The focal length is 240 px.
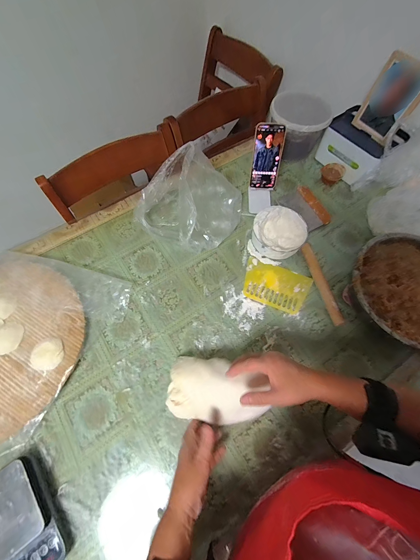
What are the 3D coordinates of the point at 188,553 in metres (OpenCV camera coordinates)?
(-0.028, 0.355, 0.310)

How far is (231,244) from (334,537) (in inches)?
21.81

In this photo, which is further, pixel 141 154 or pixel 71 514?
pixel 141 154

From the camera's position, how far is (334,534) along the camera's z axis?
8.99 inches

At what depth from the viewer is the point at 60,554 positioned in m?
0.39

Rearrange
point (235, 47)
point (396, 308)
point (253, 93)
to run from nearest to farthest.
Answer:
point (396, 308) < point (253, 93) < point (235, 47)

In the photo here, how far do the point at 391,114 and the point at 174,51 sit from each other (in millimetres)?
1184

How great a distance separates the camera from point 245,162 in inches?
31.66

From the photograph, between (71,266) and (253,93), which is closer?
(71,266)

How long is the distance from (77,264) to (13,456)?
0.42 metres

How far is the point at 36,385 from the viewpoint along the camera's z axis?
0.50 m

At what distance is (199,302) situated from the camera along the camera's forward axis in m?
0.60

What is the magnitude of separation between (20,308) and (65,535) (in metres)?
0.45

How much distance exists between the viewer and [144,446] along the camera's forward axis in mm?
474

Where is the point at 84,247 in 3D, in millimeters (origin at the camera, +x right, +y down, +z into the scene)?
(-347, -89, 659)

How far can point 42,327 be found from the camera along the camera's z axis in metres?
0.55

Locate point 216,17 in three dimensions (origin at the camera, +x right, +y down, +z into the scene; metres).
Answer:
(0.027, -1.164, 1.058)

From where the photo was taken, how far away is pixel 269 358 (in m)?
0.38

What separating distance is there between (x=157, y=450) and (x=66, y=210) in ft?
2.18

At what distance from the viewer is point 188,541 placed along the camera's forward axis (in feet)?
1.03

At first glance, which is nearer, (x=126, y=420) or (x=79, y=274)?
(x=126, y=420)

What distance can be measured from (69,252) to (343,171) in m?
0.84

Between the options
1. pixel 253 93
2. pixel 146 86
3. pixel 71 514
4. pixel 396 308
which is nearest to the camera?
pixel 71 514
